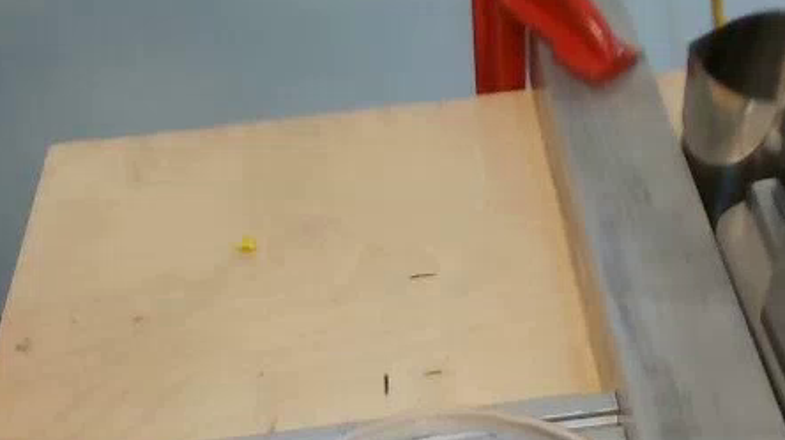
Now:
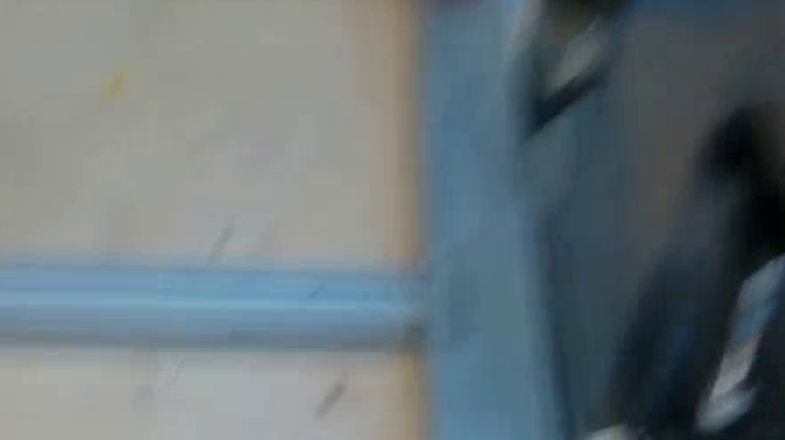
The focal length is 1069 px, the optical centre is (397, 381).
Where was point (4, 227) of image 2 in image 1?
[150, 418]
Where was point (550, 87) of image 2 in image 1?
[728, 163]
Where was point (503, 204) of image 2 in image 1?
[699, 303]
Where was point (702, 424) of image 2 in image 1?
out of view
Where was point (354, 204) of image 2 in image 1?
[519, 329]
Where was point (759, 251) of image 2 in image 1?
out of view
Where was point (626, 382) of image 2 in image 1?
out of view
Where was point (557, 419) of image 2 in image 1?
out of view
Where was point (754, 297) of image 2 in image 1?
out of view
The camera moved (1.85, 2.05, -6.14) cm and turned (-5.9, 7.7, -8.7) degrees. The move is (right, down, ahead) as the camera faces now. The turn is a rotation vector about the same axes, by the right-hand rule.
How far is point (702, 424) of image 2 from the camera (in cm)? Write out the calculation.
Same point in image 1: out of view, so can't triangulate
Depth by eye ≈ 41.4 cm
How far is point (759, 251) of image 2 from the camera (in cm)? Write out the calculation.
Same point in image 1: out of view, so can't triangulate
Depth by eye ≈ 33.5 cm
